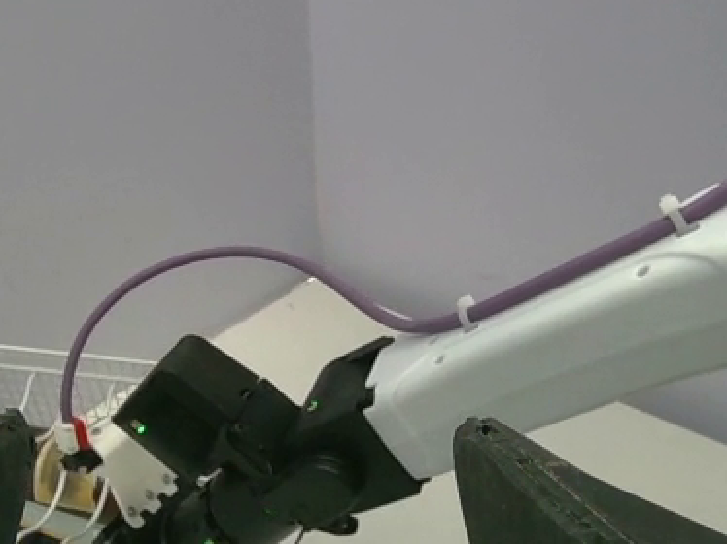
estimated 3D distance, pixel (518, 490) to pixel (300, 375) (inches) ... 29.8
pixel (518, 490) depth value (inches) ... 4.5
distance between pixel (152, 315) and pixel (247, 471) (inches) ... 19.4
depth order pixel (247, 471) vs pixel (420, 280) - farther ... pixel (420, 280)
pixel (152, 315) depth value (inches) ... 33.7
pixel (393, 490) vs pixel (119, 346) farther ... pixel (119, 346)
